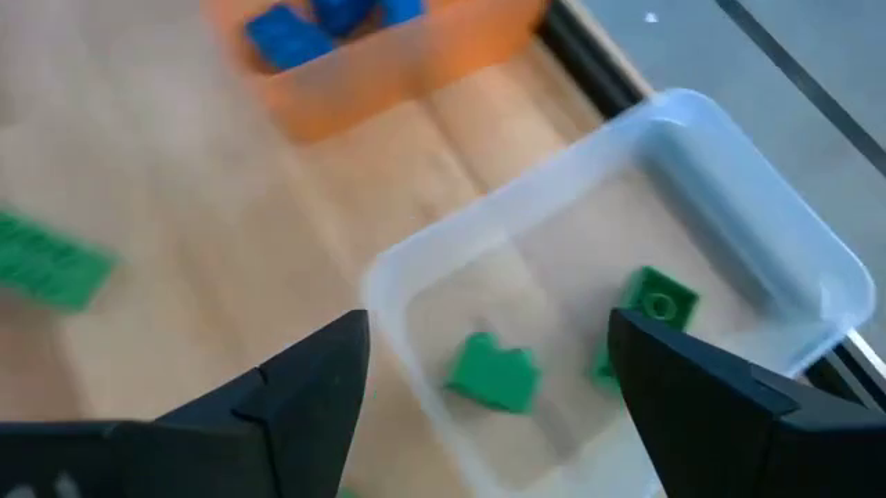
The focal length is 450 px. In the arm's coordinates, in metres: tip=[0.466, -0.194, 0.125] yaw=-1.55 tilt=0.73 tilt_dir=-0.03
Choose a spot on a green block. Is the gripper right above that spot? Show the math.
Green block: at (496, 374)
Where the gripper would land: (470, 359)
Error right in the picture: about 0.010 m
Error up in the picture: about -0.005 m
Picture right, in the arm's axes = (cos(yaw), sin(yaw)) = (cos(-1.55), sin(-1.55)) = (0.021, -1.000)
Picture up, in the arm's axes = (-sin(yaw), cos(yaw)) = (1.000, 0.021)
Move = error right * picture right + error up * picture up = 0.010 * (0.021, -1.000) + (-0.005) * (1.000, 0.021) = (-0.005, -0.010) m
New position = tip + move = (0.466, -0.194) + (-0.005, -0.010) = (0.461, -0.204) m
Length of the move = sqrt((-0.005)^2 + (-0.010)^2) = 0.011 m
Lined up (within 0.02 m)? 0.011 < 0.02, so yes
